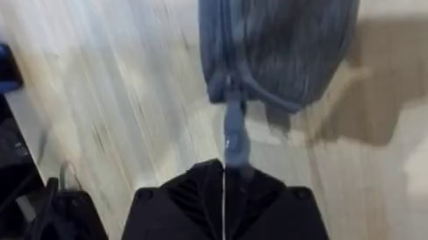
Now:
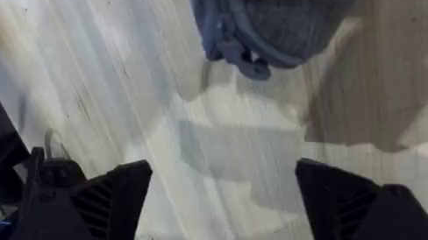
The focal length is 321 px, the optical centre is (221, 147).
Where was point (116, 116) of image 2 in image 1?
[129, 150]
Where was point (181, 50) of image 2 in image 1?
[192, 93]
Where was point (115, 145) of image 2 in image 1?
[126, 177]
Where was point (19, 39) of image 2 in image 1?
[48, 80]
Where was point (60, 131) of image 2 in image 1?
[76, 163]
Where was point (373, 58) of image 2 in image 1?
[359, 103]
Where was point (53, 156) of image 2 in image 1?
[66, 187]
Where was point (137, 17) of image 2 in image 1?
[155, 65]
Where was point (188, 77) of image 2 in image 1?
[197, 116]
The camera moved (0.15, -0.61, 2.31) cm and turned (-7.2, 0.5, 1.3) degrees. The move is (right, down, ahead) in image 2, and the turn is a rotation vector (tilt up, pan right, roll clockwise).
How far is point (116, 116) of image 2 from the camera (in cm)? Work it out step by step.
Match in image 1: (129, 150)
Lens distortion: small
Corrected for the turn = (129, 150) rotated by (7.2, -0.5, -1.3) degrees = (125, 112)
Shift in x = 125 - 116 = 9 px, too small to triangulate
Depth ≈ 28.3 cm
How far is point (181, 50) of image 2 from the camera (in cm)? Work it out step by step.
Match in image 1: (192, 93)
Lens distortion: small
Corrected for the turn = (192, 93) rotated by (7.2, -0.5, -1.3) degrees = (187, 51)
Shift in x = 187 - 181 = 6 px, too small to triangulate
Depth ≈ 22.8 cm
